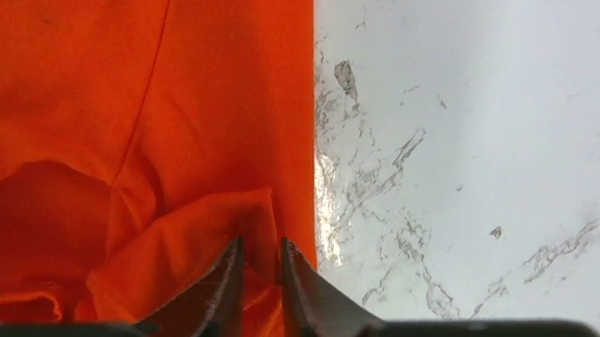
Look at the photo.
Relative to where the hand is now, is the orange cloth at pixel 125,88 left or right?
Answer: left
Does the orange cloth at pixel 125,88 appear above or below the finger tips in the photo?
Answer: above
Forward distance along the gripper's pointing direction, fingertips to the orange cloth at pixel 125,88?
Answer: approx. 4.2 centimeters
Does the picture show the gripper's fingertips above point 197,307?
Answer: yes
